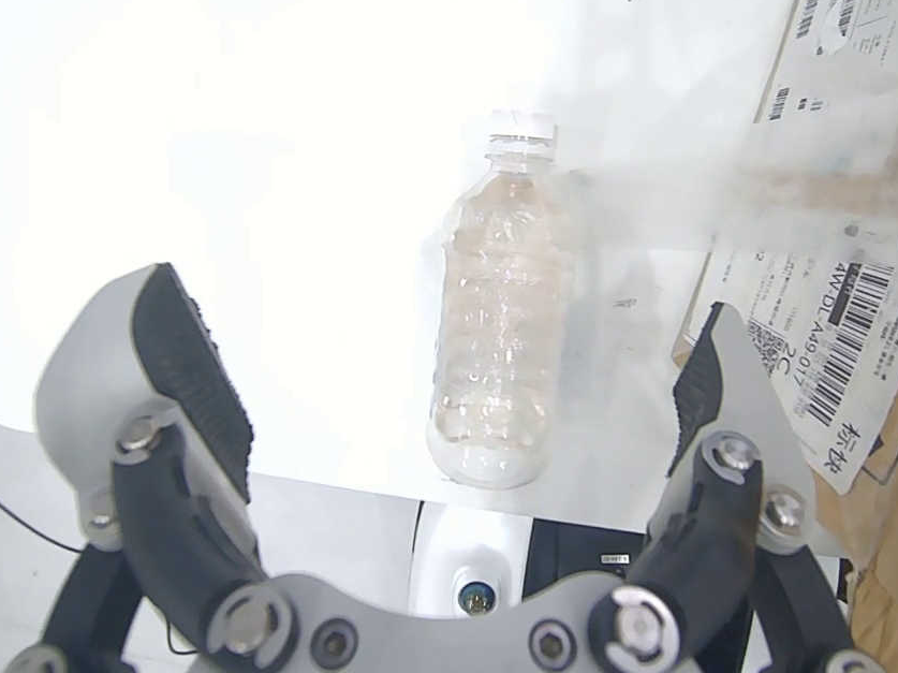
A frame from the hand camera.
1. How wide must the gripper open to fit around the bottle (cm)?
Probably around 5.7 cm.
2. From the image, estimate how long the bottle really is. (Unit: cm)
Roughly 19.1 cm.
3. How far away from the viewer does the bottle sit (cm)?
22.8 cm from the camera.
